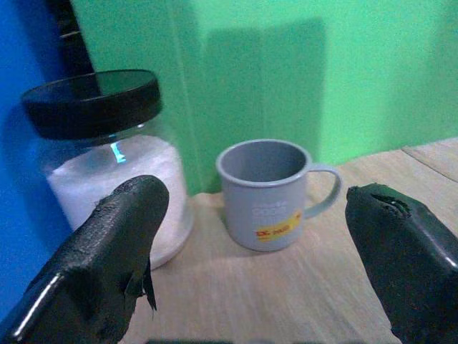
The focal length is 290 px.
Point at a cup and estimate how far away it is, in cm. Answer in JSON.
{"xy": [262, 172], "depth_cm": 29.6}
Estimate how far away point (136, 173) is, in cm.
21.8
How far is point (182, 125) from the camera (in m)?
0.303
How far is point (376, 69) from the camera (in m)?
0.334
